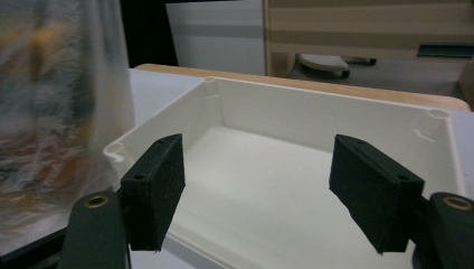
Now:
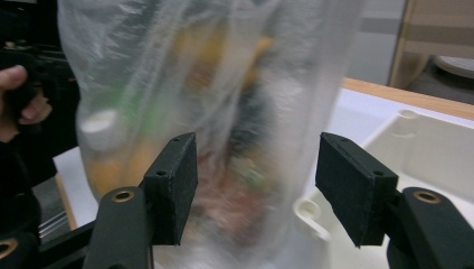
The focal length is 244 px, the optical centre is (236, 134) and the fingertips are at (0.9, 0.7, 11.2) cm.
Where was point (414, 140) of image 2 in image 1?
[220, 99]
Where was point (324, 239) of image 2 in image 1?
[119, 161]
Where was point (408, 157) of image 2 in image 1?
[222, 113]
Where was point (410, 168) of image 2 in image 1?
[228, 122]
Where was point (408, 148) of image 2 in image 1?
[219, 106]
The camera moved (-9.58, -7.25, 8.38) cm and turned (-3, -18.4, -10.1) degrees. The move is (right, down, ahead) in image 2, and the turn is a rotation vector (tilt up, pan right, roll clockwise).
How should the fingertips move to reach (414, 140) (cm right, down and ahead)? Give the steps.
Same point in image 1: (220, 99)
Lens distortion: small
Corrected for the turn = (220, 99) rotated by (3, 18.4, 10.1) degrees = (308, 89)
Disparity in x = 308 - 414 = -106 px
Pixels from centre = 308 - 236 = 72 px
Depth = (focal length * move right - pixels from centre * move ahead) / disparity = (244 * (-9.58) - 72 * 8.38) / (-106) = (-2337.52 - 603.36) / (-106) = -2940.88 / (-106) = 27.7 cm
Right of the camera ~ 20.4 cm
Down from the camera ~ 0.7 cm
From the fingertips = (right, down, depth) - fingertips = (20.4, 0.7, 27.7) - (0.9, 0.7, 11.2) = (19.5, 0.0, 16.5) cm
If I closed now, would that point be between the fingertips? no
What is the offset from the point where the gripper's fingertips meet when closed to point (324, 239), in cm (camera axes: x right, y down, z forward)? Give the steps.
Same point in image 1: (119, 161)
Lens distortion: small
Corrected for the turn = (119, 161) rotated by (3, 18.4, 10.1) degrees = (203, 134)
Disparity in x = 203 - 324 = -121 px
Pixels from centre = 203 - 236 = -33 px
Depth = (focal length * move right - pixels from centre * move ahead) / disparity = (244 * (-9.58) - (-33) * 8.38) / (-121) = (-2337.52 - (-276.54)) / (-121) = -2060.98 / (-121) = 17.0 cm
Right of the camera = (x - centre x) * depth / focal length = (324 - 236) * 17.0 / 244 = 6.1 cm
Down from the camera = (y - centre y) * depth / focal length = (239 - 134) * 17.0 / 244 = 7.3 cm
From the fingertips = (right, down, depth) - fingertips = (6.1, 7.3, 17.0) - (0.9, 0.7, 11.2) = (5.2, 6.6, 5.8) cm
If I closed now, would that point be between the fingertips? no
